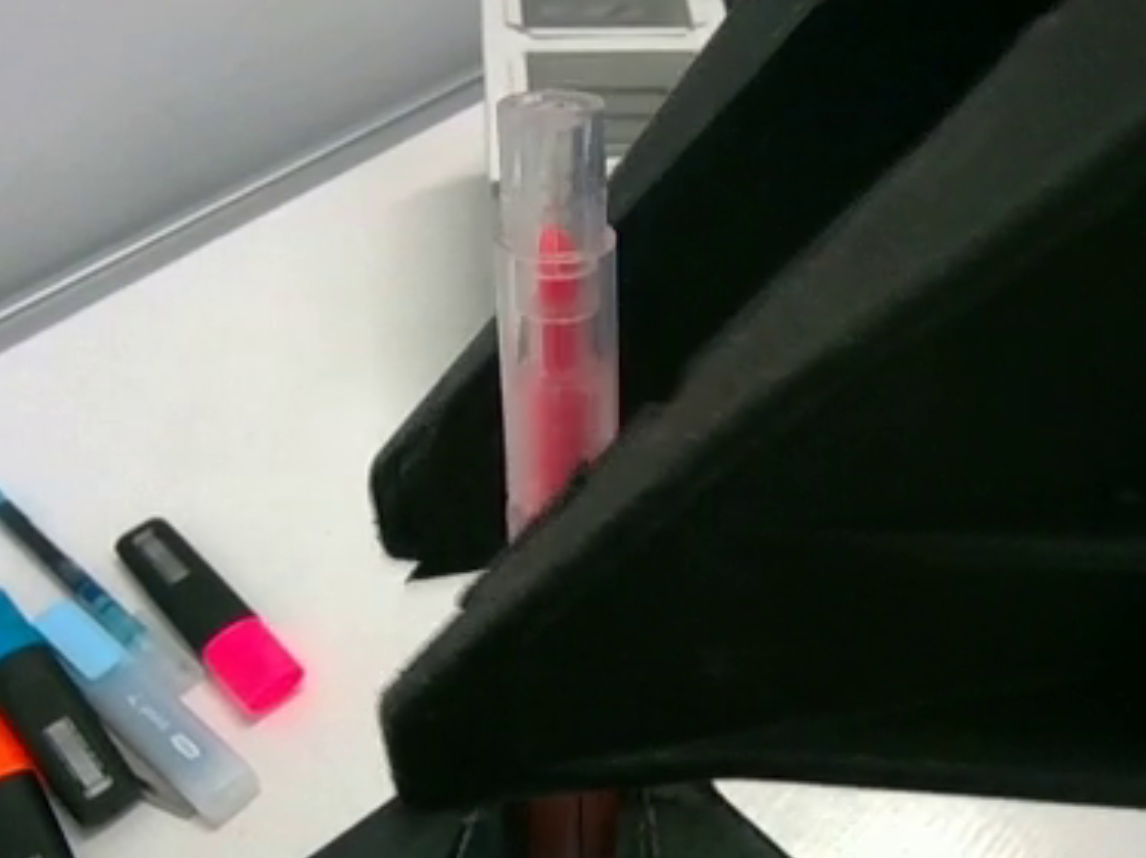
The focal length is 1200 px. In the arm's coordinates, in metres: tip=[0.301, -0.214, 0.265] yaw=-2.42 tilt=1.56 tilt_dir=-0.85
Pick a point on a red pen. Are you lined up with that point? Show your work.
Red pen: pixel (556, 237)
Where the gripper would land if lowered vertically: (574, 719)
Error right in the image ≈ -0.001 m
Error up in the image ≈ 0.002 m
Image right, in the arm's axes = (cos(yaw), sin(yaw)) = (cos(-2.42), sin(-2.42)) = (-0.751, -0.661)
Image up, in the arm's axes = (-sin(yaw), cos(yaw)) = (0.661, -0.751)
Move = error right × image right + error up × image up = -0.001 × (-0.751, -0.661) + 0.002 × (0.661, -0.751) = (0.002, -0.001) m
Goal = tip + move = (0.301, -0.214) + (0.002, -0.001) = (0.303, -0.215) m
Length of the move = √(0.002² + (-0.001)²) = 0.002 m
Lined up (within 0.02 m)? 0.002 < 0.02, so yes
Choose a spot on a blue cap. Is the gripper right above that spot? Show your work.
Blue cap: pixel (93, 651)
Where the gripper would land if lowered vertically: (574, 719)
Error right in the image ≈ -0.190 m
Error up in the image ≈ 0.179 m
Image right, in the arm's axes = (cos(yaw), sin(yaw)) = (cos(-2.42), sin(-2.42)) = (-0.751, -0.661)
Image up, in the arm's axes = (-sin(yaw), cos(yaw)) = (0.661, -0.751)
Move = error right × image right + error up × image up = -0.190 × (-0.751, -0.661) + 0.179 × (0.661, -0.751) = (0.261, -0.009) m
Goal = tip + move = (0.301, -0.214) + (0.261, -0.009) = (0.562, -0.223) m
Length of the move = √(0.261² + (-0.009)²) = 0.261 m
Lined up (within 0.02 m)? 0.261 ≥ 0.02, so no
